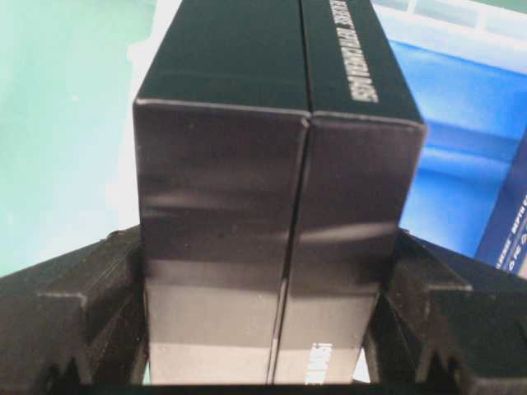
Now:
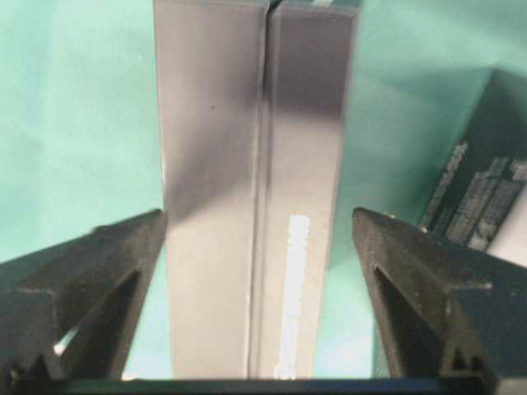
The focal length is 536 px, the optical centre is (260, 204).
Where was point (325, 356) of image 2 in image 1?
out of view
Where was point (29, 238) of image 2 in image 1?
out of view
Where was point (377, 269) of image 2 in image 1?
on the gripper
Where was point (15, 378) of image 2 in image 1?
on the gripper
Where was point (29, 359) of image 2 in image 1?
on the gripper
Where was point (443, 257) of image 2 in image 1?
on the gripper
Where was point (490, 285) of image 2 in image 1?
on the gripper
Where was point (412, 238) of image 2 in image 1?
on the gripper
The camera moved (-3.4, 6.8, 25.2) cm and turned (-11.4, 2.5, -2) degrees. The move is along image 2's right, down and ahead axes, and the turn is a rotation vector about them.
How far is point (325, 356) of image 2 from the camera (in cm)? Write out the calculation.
In image 1: out of view, so can't triangulate
Estimated depth ~ 30.4 cm
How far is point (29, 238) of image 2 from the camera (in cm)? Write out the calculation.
In image 1: out of view, so can't triangulate
Estimated depth ~ 29.1 cm
